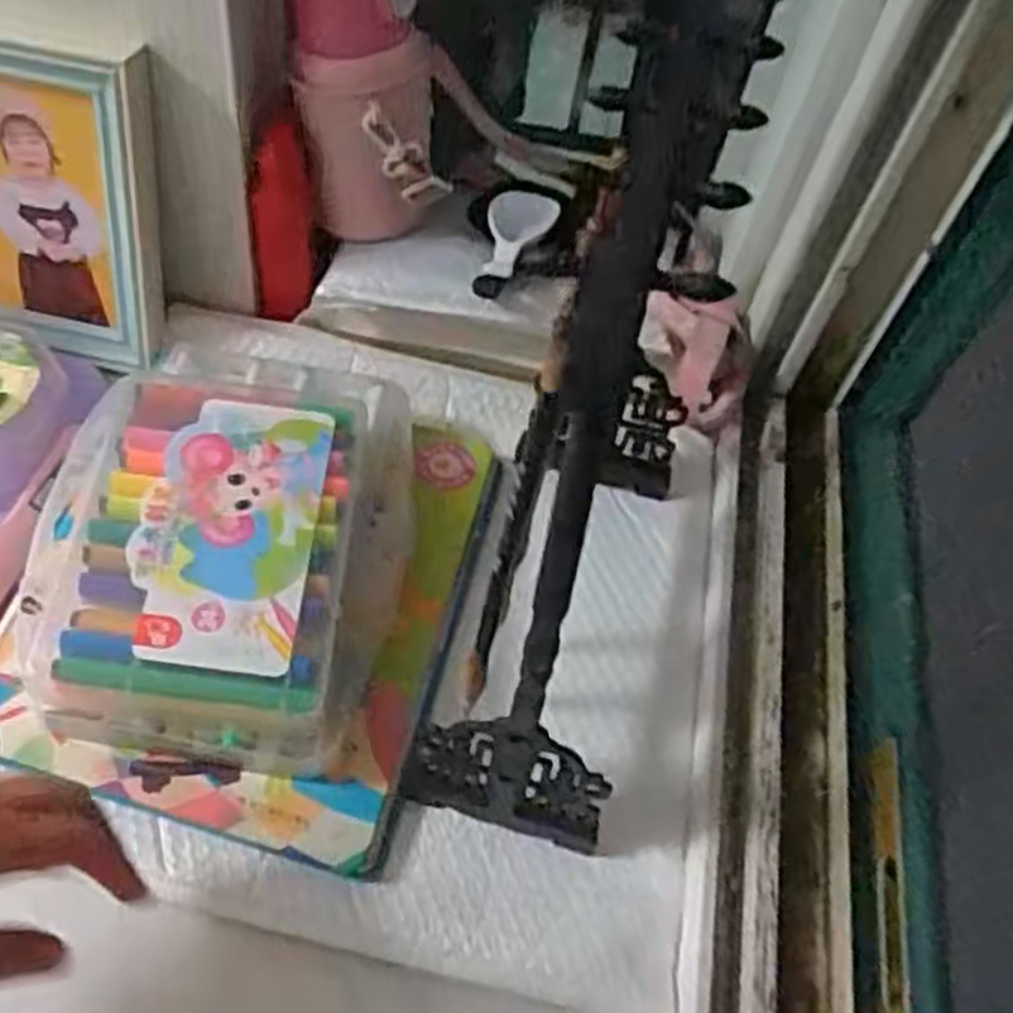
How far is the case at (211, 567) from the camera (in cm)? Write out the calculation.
Edge pixels: (217, 358), (217, 764)
Real size ≈ 22.7 cm
Size in pixels = 764 − 358 = 406 px
Focal length ≈ 960 px
Depth = focal length × real size ÷ size in pixels = 960 × 22.7 ÷ 406 = 53.7 cm
